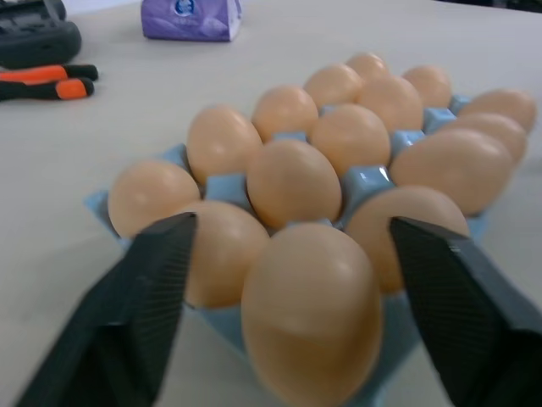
Q1. From the camera, how far is the surface at <160, 36> in metres?
A1. 0.445 metres

Q2. Could you check if the surface at <155, 388> is closer to the camera than 0.1 metres?
A2. Yes

Q3. Given 0.24 metres, is the surface at <284, 171> nearer the camera than that?
A3. Yes

Q4. Let me know whether the surface at <415, 119> is farther from the camera than 0.1 metres.
A4. Yes

Q5. How far off is the surface at <195, 226> from whoever took this picture in metres?
A5. 0.105 metres

Q6. Check whether the distance from the camera to the surface at <336, 82> is below 0.3 metres.
A6. Yes

Q7. How far would I have to move to get from the surface at <160, 36> to the surface at <155, 388> in a straight line in metres?
A7. 0.476 metres

